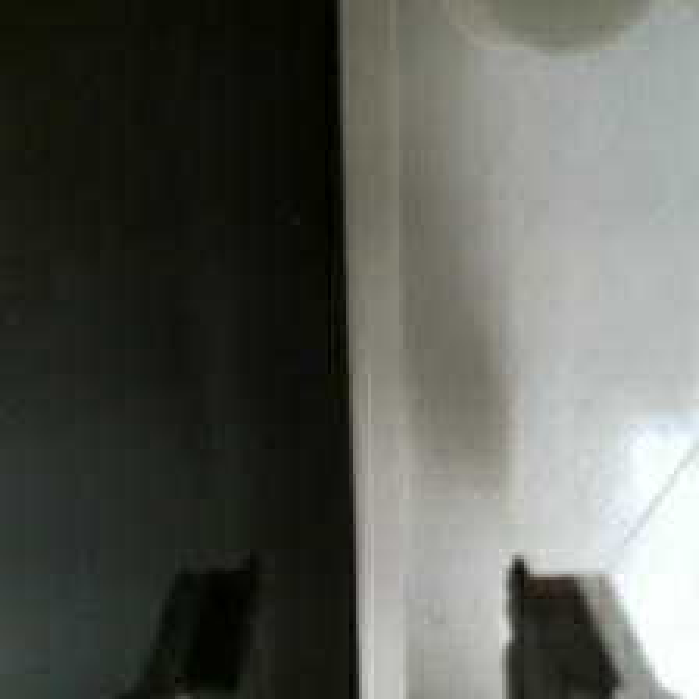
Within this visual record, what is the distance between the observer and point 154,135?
8.7 centimetres

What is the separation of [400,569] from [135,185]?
0.065 metres

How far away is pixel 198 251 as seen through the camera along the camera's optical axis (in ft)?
0.298

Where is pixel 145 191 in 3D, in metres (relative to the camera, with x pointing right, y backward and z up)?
(-0.038, -0.089, 0.015)

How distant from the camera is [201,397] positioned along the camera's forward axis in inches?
3.78

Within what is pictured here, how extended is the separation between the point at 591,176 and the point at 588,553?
1.64 inches

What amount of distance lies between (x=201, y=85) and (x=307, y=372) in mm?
34

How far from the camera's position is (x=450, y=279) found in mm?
89

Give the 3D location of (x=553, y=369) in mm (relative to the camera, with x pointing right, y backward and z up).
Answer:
(37, -91, -3)

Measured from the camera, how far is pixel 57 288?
9.3cm

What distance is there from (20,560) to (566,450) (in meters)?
0.112

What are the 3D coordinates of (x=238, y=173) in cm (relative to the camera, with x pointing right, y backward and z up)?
(-2.1, -8.8, 1.7)

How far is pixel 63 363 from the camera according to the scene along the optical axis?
0.314 feet

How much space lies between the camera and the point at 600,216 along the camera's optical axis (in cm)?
8.6

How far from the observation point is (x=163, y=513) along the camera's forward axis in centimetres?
10.1

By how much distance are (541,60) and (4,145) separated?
0.309 feet

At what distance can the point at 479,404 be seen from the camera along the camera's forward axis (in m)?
0.093
